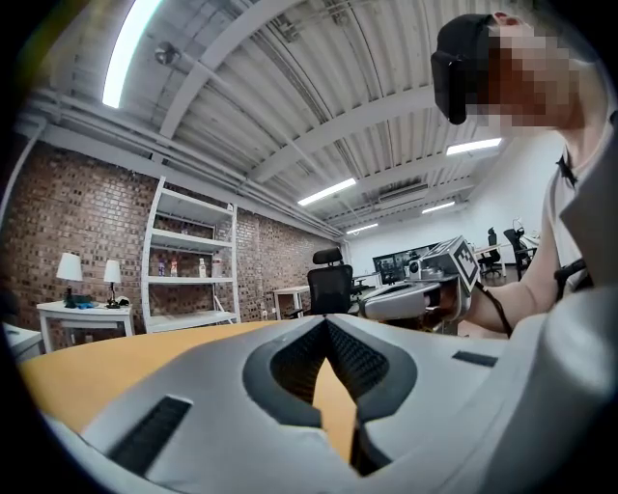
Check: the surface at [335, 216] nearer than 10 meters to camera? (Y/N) Y
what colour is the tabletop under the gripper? yellow-orange
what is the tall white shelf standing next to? the tall white shelf is next to the brick wall.
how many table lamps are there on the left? there are two table lamps.
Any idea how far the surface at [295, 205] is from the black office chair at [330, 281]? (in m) A straight line from the surface at [295, 205] to the black office chair at [330, 281] would be 2.53 meters long.
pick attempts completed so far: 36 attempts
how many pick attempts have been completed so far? 36 attempts have been completed so far.
